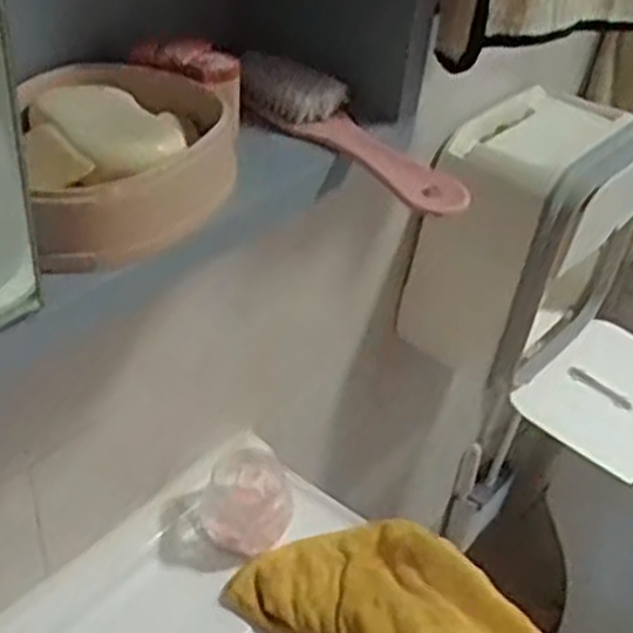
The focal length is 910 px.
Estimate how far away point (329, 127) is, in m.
0.41
